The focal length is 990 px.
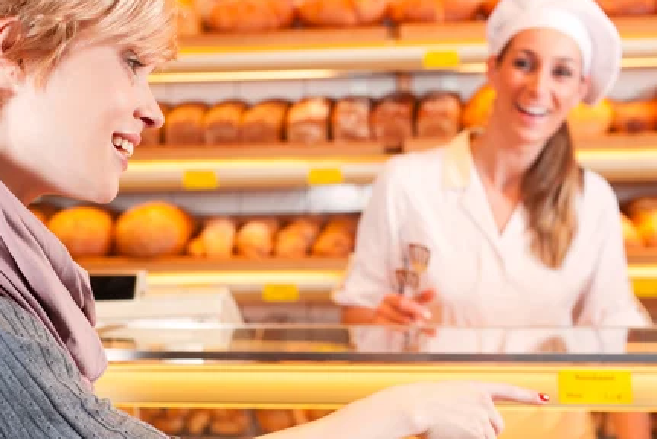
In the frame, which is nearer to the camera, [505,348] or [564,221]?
[505,348]

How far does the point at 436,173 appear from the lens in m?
2.53

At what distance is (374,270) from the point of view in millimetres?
2502

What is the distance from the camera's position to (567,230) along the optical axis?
95.4 inches

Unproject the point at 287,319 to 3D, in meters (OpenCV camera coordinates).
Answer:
(-0.17, 0.42, 4.21)

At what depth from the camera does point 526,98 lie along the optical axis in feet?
7.79

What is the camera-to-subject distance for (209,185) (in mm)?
3857

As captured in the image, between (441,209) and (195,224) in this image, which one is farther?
(195,224)

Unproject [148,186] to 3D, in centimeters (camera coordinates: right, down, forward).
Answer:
(-71, -13, 389)

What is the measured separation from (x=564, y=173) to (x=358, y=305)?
0.60 m

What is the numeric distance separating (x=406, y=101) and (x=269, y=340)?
8.16ft

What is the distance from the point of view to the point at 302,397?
59.5 inches

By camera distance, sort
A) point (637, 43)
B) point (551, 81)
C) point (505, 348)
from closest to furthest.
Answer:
1. point (505, 348)
2. point (551, 81)
3. point (637, 43)

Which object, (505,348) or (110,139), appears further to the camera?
(505,348)

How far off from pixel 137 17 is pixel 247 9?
113 inches

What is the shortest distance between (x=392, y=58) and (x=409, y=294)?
175 centimetres

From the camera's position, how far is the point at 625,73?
165 inches

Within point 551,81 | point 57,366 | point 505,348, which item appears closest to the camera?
point 57,366

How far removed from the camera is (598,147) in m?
3.70

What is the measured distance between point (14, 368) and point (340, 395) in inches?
27.7

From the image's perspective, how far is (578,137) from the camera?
3.71 meters

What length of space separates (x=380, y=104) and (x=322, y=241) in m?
0.60

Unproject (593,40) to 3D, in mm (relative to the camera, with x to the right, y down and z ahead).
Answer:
(640, -433, 2429)
